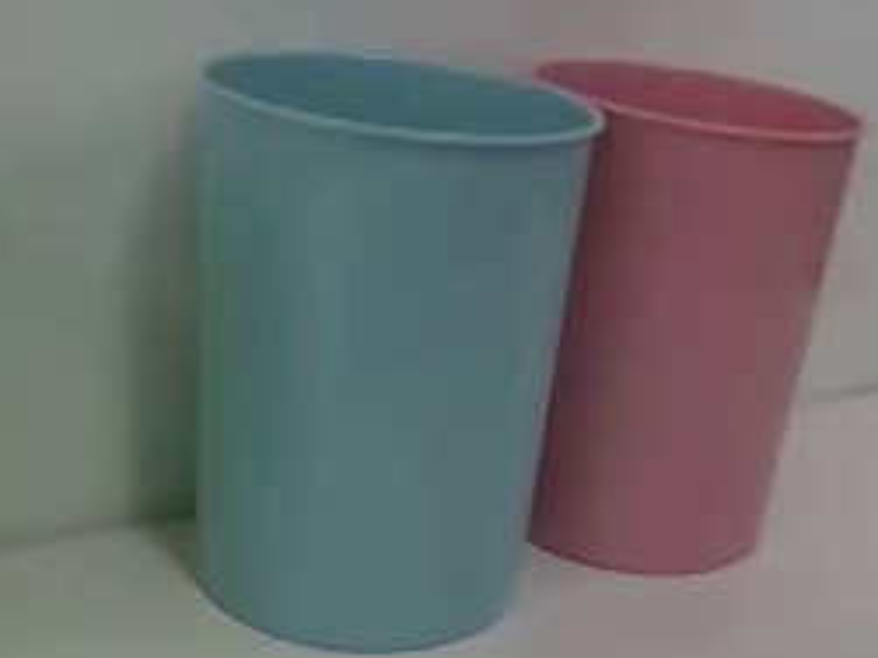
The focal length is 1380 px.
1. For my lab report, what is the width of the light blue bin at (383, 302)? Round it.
Approximately 6 in.
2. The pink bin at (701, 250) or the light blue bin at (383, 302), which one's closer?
The light blue bin.
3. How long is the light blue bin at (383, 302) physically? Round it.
Approximately 11 in.
